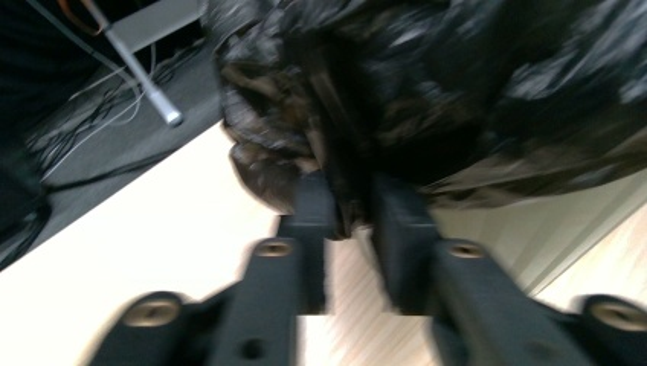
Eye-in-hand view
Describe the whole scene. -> A dark robot gripper reaches in from the bottom of the view towards a shiny black plastic bag. Below the bag is a pale surface, partly very bright, with some wood-like grain. At the top left, cables and a slim light-coloured rod can be seen over a dark grey area.
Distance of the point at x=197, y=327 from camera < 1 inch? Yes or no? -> No
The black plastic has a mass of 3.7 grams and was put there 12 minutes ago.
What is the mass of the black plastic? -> The black plastic has a mass of 3.7 grams.
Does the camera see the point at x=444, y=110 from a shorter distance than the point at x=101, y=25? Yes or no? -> Yes
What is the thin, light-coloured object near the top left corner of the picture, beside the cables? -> A slim metallic rod or leg
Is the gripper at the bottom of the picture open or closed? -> Partly open
